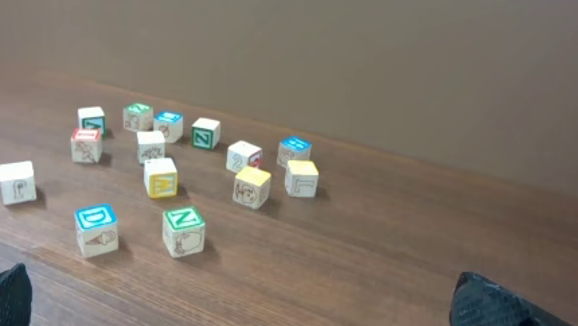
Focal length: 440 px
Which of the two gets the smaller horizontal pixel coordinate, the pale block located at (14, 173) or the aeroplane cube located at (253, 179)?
the pale block

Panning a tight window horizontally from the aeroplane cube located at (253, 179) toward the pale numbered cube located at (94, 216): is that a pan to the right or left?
left

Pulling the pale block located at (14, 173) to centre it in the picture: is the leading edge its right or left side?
right

